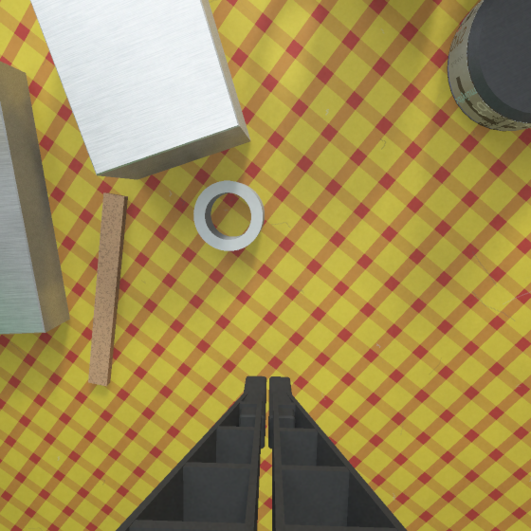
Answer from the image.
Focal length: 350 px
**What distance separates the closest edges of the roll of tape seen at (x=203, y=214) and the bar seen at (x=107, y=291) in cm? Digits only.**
5.5

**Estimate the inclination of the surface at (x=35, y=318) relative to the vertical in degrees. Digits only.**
89

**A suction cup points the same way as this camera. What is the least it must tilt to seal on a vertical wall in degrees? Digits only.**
78

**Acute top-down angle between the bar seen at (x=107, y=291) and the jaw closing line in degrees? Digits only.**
81

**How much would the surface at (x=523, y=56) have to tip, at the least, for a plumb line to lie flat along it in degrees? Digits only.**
90

